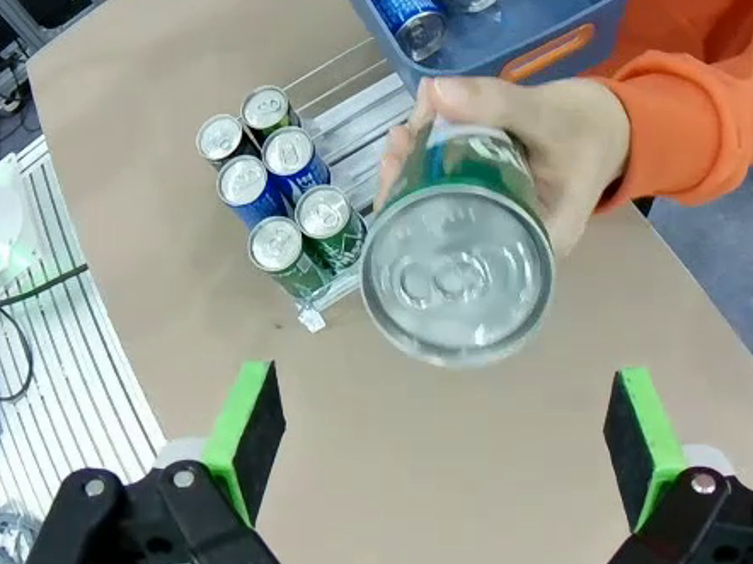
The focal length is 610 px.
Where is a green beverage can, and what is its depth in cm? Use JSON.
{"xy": [276, 246], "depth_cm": 54.5}
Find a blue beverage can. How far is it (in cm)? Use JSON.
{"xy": [292, 161], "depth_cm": 57.5}
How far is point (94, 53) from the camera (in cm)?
82.8
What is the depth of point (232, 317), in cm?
66.9
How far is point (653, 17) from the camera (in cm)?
54.6
